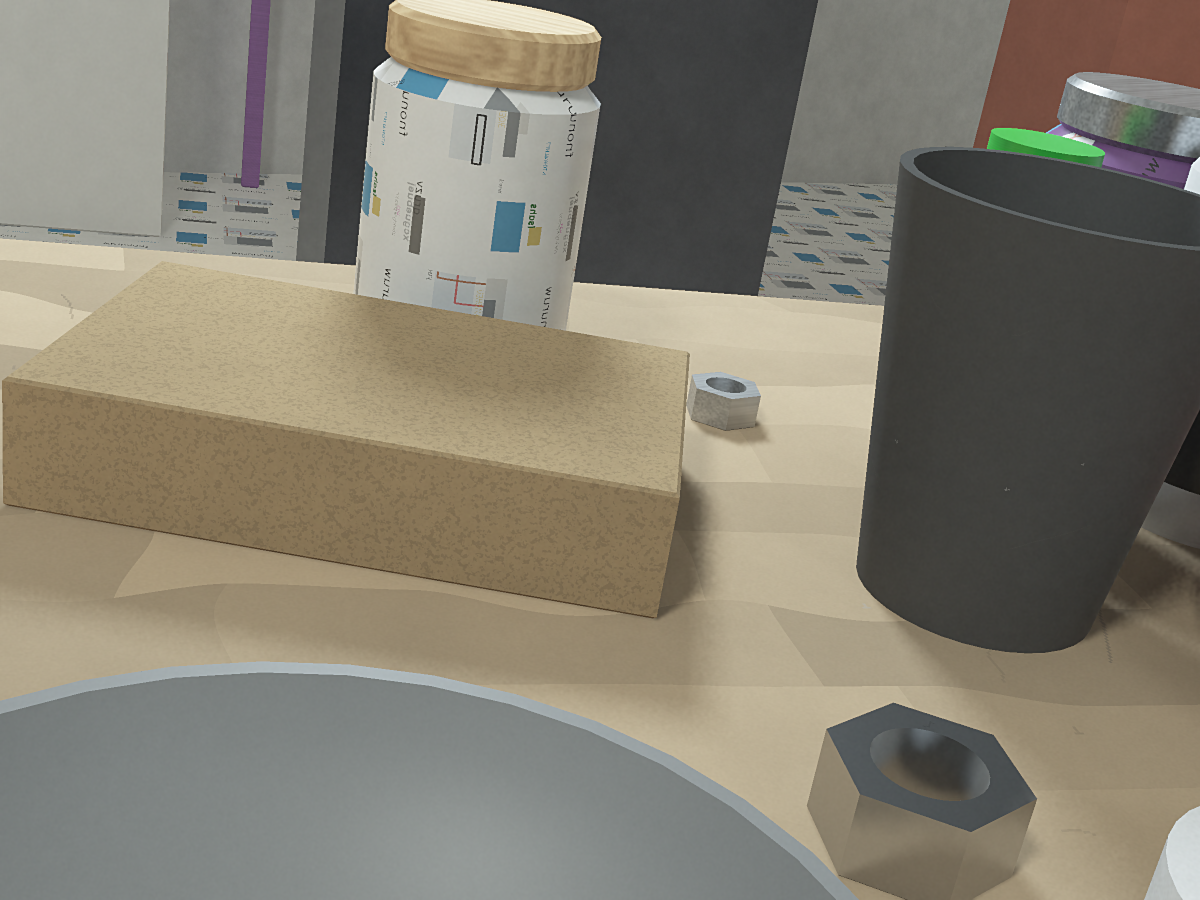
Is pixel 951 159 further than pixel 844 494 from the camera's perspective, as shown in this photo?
No

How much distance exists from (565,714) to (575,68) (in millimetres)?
222

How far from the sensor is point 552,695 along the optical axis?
287mm

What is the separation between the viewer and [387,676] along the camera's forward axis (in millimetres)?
223

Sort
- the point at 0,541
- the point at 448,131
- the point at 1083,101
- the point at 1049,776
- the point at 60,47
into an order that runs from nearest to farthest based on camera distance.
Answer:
the point at 1049,776 < the point at 0,541 < the point at 448,131 < the point at 1083,101 < the point at 60,47

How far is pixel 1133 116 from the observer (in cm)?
42.1

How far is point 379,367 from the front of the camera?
13.71 inches

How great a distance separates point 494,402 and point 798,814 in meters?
0.12

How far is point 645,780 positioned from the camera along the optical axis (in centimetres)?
21.3

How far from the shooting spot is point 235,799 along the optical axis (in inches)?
8.44

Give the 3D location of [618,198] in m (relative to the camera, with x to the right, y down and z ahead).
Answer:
(0.018, -0.242, 1.418)

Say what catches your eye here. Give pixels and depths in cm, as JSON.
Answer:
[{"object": "jar", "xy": [478, 160], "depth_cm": 38.8}, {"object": "nut", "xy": [723, 401], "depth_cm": 42.6}]

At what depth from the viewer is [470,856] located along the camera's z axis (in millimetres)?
216

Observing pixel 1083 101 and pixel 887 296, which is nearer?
pixel 887 296

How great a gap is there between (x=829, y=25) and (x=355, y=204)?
271.5 centimetres

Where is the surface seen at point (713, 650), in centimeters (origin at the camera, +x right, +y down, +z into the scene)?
(2.4, 4.3, 31.2)

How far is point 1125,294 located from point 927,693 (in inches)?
3.58

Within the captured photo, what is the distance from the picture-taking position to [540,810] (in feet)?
0.71
